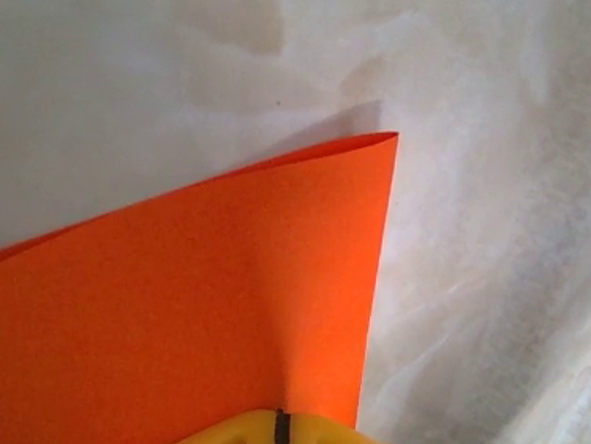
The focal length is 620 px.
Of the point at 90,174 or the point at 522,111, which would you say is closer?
the point at 90,174

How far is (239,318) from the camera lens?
3.51 inches

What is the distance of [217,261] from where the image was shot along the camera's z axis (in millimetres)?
81

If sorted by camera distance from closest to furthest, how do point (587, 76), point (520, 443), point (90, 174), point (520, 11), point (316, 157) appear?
1. point (90, 174)
2. point (316, 157)
3. point (520, 11)
4. point (587, 76)
5. point (520, 443)

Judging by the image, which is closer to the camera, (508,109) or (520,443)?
(508,109)

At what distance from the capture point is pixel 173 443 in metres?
0.080

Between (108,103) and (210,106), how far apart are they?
0.46 inches

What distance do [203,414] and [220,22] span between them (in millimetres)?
57

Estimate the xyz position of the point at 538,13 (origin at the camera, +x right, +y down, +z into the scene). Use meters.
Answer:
(0.040, -0.035, 0.104)

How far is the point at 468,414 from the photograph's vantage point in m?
0.156

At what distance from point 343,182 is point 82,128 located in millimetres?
39

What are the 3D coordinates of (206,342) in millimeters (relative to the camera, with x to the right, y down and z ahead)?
(-12, 17, 87)

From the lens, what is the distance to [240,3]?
6.2 cm

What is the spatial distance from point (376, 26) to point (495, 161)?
47mm

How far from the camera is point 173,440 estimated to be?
0.287ft

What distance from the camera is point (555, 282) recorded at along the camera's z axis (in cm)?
16.4

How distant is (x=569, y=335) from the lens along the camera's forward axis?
0.193 m

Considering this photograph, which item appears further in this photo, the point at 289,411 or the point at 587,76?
the point at 587,76

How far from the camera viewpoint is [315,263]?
9.3 centimetres

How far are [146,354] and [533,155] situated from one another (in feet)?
0.279

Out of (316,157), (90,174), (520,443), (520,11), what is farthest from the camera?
(520,443)

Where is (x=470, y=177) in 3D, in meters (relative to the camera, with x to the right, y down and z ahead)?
(0.030, -0.008, 0.109)
